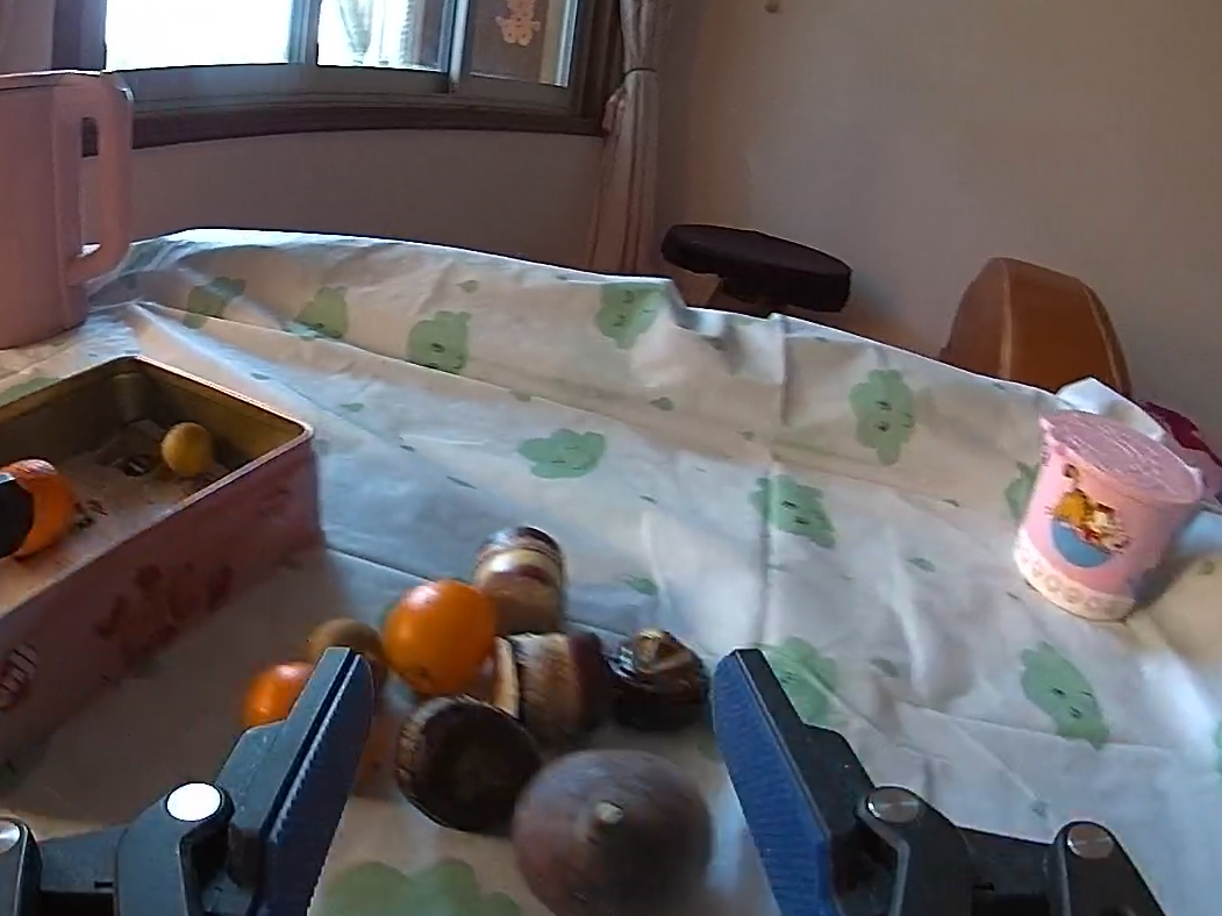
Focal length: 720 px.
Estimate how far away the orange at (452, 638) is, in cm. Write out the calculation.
Physical size ≈ 3.5 cm
Edges: (383, 638), (494, 638)
Size in pixels = 494 - 383 = 111 px
Distance = focal length × physical size / size in pixels = 720 × 3.5 / 111 = 22.7 cm
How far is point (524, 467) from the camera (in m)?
0.358
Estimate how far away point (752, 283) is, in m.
1.942
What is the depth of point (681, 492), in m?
0.354
